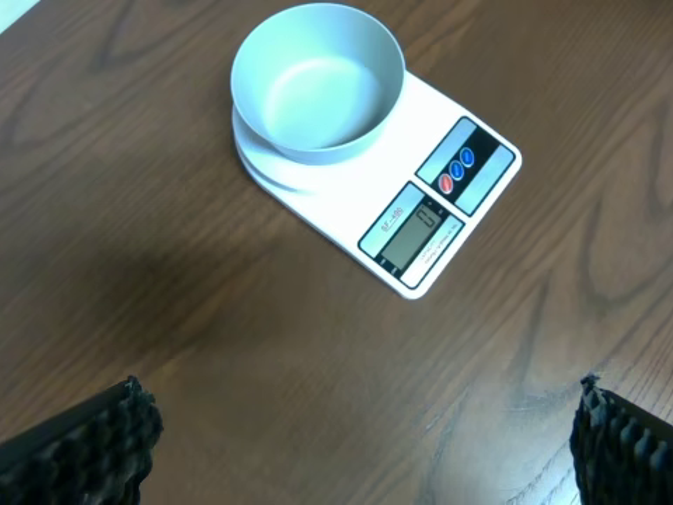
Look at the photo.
(1) Tell me how far into the scene the spot at pixel (307, 337) sits, measured from the camera. Give it in m. No need to be exact. Format: JSON
Solution: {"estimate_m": 0.34}
(2) Quick check: how far is the spot at pixel (394, 282) from the spot at pixel (331, 263) in m? No need to be exact. Format: JSON
Solution: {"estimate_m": 0.05}
(3) depth from camera for the spot at pixel (394, 282)
Give it in m. No need to be exact. Format: JSON
Solution: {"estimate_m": 0.33}
(4) If I'm looking through this camera, how far away is the spot at pixel (581, 171) in m? No need to be exact. Format: JSON
Solution: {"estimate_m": 0.36}
(5) What distance is the spot at pixel (143, 366) from the camera at in m? No need to be exact. Format: JSON
Solution: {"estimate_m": 0.35}
(6) Report the depth value at the spot at pixel (624, 348). Give it in m. No need to be exact. Format: JSON
Solution: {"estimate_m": 0.32}
